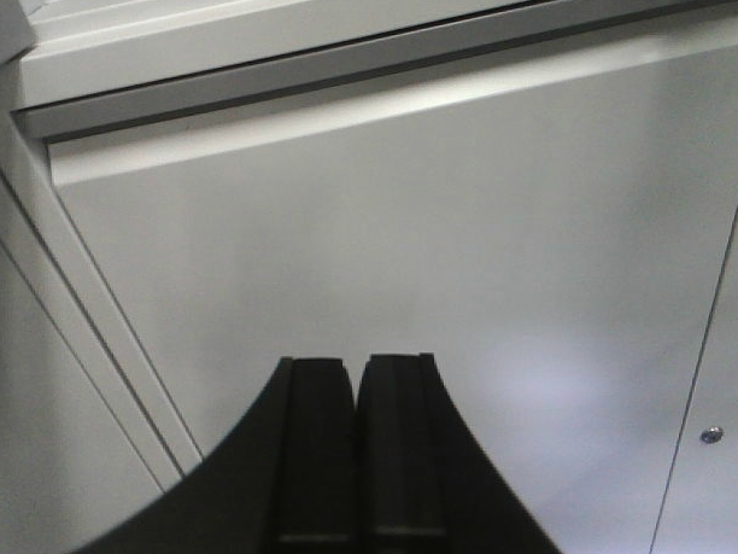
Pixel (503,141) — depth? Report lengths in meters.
~0.332 meters.
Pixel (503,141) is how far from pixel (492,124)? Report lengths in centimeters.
~1.3 centimeters.
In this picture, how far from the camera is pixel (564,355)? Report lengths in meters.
~0.454 meters.
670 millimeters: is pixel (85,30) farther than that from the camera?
No.
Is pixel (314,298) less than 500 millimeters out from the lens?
Yes.
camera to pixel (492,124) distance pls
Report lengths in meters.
~0.324 meters.
